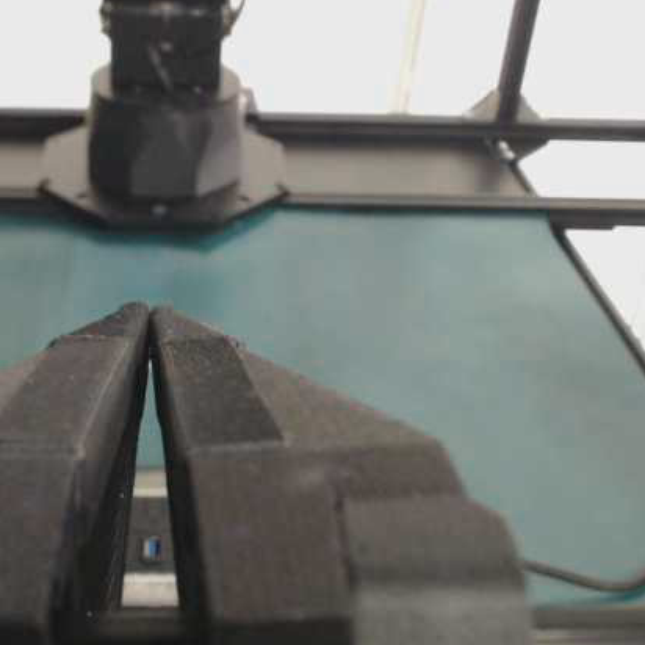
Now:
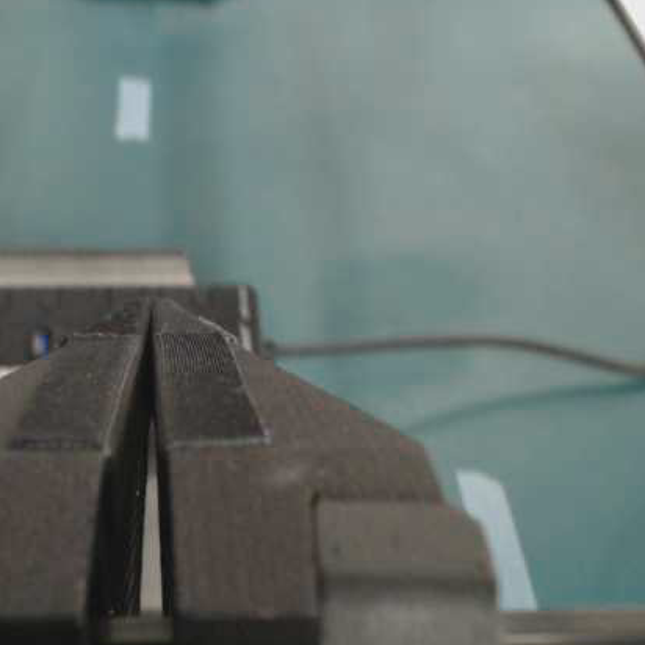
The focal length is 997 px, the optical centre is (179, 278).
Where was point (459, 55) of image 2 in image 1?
[432, 298]
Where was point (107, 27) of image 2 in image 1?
[115, 270]
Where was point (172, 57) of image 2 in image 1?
[174, 297]
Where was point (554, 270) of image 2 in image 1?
[527, 492]
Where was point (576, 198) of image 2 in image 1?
[544, 426]
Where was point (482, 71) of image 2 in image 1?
[454, 312]
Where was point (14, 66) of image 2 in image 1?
[31, 304]
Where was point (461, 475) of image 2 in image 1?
out of view
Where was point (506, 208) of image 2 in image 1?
[480, 435]
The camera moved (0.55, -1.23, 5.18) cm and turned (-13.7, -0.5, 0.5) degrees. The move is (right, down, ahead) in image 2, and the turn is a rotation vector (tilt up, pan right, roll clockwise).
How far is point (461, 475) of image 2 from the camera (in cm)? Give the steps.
Same point in image 1: out of view, so can't triangulate
Estimated depth ≈ 41.5 cm
